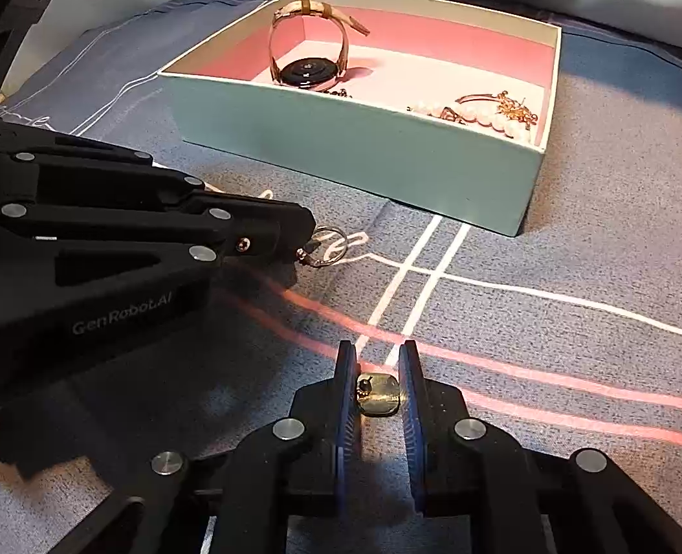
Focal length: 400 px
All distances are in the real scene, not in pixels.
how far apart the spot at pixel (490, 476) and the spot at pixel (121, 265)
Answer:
They're about 8.7cm apart.
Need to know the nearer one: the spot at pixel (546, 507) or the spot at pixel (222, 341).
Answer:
the spot at pixel (546, 507)
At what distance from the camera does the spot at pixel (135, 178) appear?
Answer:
Somewhere near 11.8cm.
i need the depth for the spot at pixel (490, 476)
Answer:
About 6.5cm from the camera.
